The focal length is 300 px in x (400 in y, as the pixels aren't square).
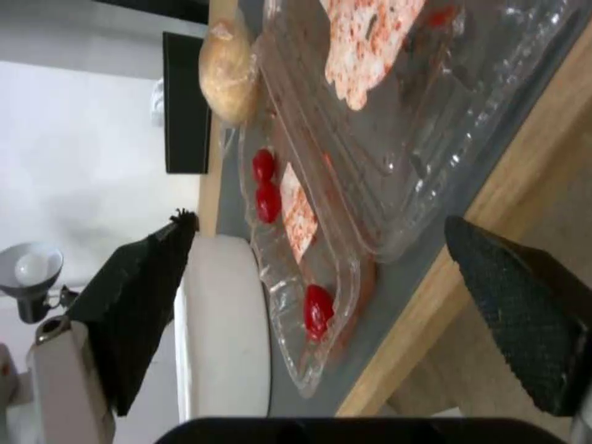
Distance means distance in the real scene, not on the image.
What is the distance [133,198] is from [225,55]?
0.65 m

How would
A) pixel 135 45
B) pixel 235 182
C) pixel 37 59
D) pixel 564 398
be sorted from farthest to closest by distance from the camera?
pixel 135 45 → pixel 37 59 → pixel 235 182 → pixel 564 398

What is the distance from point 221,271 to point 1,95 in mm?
633

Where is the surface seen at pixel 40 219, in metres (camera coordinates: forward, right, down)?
(0.768, -0.668, -0.003)

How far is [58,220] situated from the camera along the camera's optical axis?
78.8 cm

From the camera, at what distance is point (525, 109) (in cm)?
10.3

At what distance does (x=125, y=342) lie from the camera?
78 mm

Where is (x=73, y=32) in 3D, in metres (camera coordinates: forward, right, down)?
(0.698, -0.528, -0.332)

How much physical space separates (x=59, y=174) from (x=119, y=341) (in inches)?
33.60

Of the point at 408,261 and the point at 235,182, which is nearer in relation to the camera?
the point at 408,261

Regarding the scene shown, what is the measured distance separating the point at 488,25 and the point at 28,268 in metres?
0.93

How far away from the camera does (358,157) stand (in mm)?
181

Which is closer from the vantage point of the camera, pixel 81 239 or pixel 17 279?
pixel 17 279

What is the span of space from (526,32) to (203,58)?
310 millimetres

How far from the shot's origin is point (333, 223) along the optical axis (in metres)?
0.18

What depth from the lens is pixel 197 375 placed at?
276mm

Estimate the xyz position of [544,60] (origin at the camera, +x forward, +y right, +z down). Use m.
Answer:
(0.096, 0.080, -0.039)

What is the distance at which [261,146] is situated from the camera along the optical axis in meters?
0.33

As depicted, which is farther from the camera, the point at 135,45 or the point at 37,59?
the point at 135,45

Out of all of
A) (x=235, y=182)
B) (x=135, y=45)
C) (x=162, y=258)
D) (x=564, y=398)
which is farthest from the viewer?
(x=135, y=45)

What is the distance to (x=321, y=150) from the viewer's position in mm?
204

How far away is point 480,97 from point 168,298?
12.9 cm

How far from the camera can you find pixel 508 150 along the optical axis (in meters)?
0.11
